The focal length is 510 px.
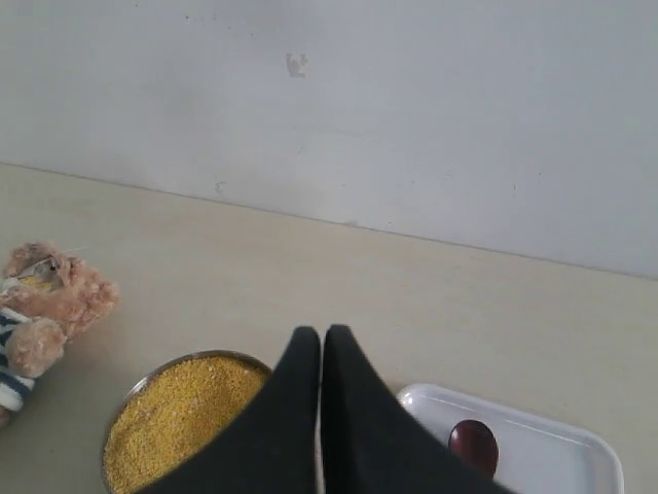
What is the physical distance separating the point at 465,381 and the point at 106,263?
1.588 feet

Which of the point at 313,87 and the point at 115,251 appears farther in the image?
the point at 115,251

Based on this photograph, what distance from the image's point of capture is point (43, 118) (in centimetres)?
81.3

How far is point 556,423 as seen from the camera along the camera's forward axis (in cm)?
46.9

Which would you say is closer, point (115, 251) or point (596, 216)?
point (596, 216)

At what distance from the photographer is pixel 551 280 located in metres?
0.637

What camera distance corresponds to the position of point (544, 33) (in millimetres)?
505

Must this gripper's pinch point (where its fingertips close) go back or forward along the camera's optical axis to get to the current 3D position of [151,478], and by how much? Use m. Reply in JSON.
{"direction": "forward", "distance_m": 0.266}

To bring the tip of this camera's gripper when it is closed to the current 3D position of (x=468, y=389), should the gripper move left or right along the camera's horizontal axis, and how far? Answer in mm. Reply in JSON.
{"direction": "right", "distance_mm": 142}

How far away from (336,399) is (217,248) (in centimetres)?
64.1

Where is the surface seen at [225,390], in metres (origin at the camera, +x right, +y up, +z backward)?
(-0.090, -0.147, -0.451)

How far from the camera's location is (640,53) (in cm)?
48.8

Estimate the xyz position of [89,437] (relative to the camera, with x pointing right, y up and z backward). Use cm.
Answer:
(-22.2, -19.9, -47.8)

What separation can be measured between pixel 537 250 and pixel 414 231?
160mm

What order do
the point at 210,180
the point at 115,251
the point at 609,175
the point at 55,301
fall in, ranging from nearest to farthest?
the point at 55,301 → the point at 609,175 → the point at 115,251 → the point at 210,180

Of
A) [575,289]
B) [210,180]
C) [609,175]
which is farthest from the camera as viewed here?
[210,180]

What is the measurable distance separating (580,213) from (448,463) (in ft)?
2.034

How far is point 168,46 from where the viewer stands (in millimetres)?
656

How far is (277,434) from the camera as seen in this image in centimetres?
7.3

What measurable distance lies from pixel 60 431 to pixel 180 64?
44.9cm

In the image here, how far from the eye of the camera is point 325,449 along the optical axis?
0.105m

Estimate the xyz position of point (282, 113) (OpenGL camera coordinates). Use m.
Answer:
(-0.060, 0.146, -0.664)

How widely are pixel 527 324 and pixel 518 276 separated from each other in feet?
0.273

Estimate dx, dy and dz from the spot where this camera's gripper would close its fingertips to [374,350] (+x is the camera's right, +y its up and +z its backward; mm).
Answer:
(52, -105, -436)

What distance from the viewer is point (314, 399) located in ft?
0.278

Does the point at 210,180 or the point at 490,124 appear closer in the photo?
the point at 490,124

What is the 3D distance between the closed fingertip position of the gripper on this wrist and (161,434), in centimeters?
35.6
